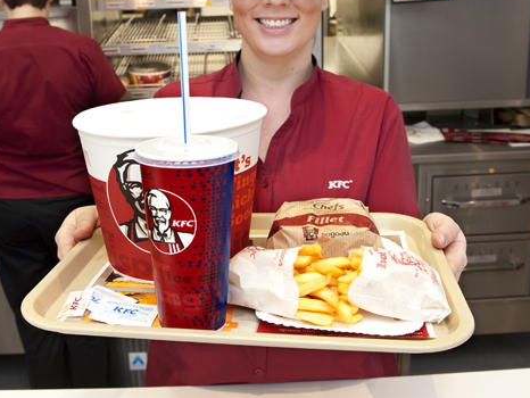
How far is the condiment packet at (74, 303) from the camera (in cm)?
77.3
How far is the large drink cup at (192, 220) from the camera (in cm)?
65.2
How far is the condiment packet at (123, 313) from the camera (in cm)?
74.1
